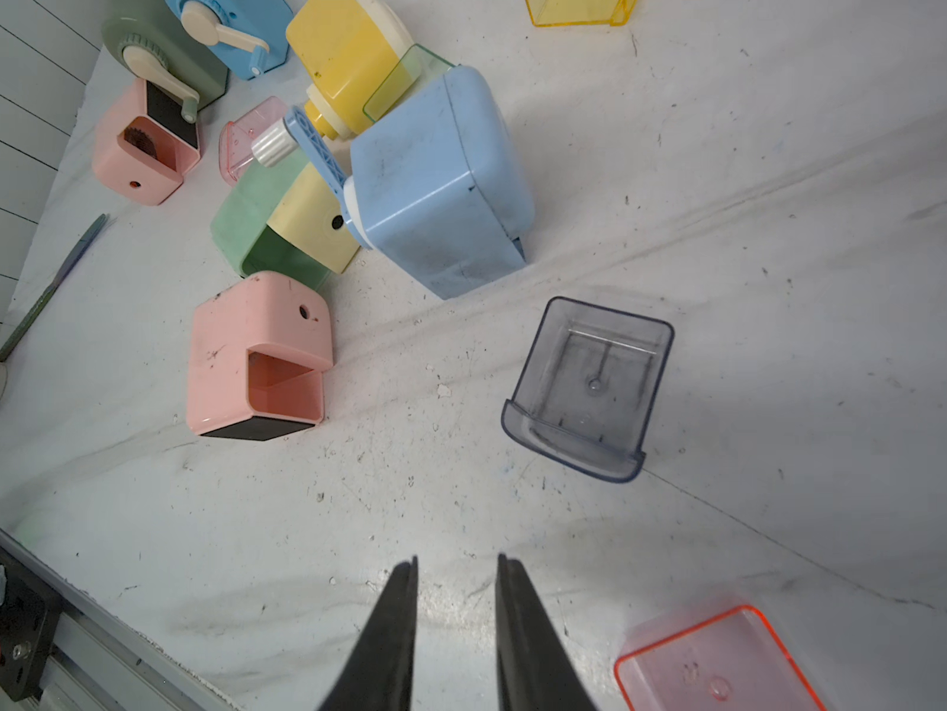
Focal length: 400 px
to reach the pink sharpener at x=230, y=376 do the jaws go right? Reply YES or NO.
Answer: NO
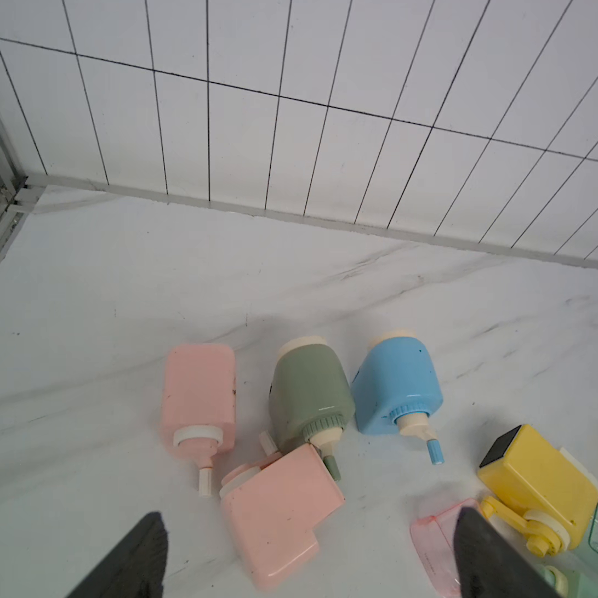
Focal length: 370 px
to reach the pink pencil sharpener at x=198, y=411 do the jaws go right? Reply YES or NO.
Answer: NO
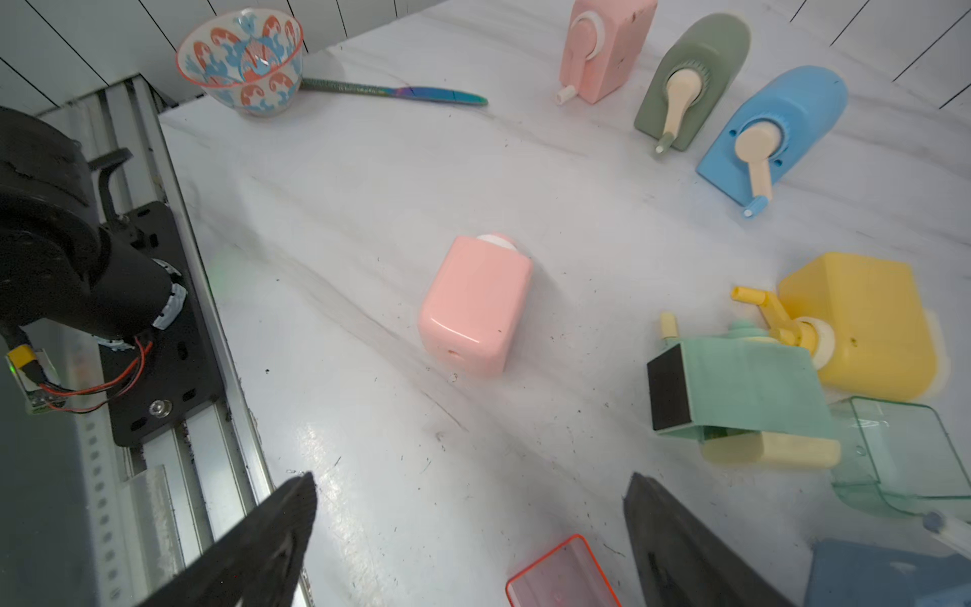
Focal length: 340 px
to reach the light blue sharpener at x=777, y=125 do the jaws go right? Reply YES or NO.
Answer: YES
